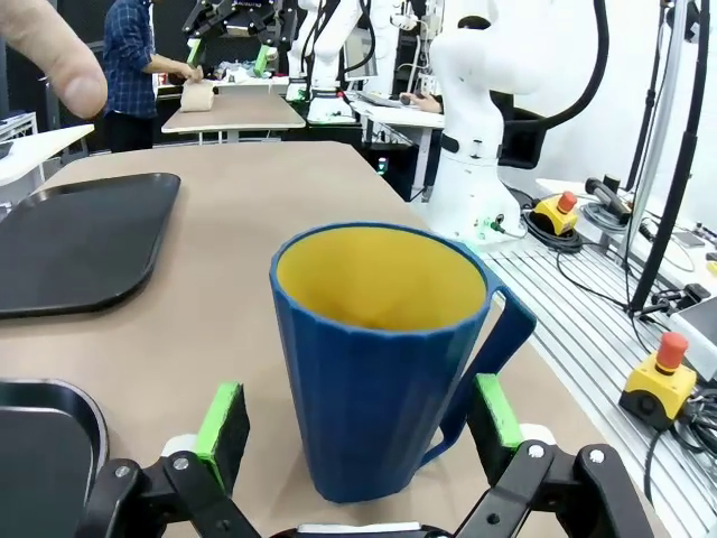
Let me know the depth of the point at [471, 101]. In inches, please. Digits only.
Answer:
25.8
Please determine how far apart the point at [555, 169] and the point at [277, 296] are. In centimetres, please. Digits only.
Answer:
320.7
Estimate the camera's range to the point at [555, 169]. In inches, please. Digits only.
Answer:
110.6
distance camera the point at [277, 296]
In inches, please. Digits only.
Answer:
5.0
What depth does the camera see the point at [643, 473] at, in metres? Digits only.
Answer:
0.322
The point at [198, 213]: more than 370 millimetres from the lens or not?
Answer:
Yes
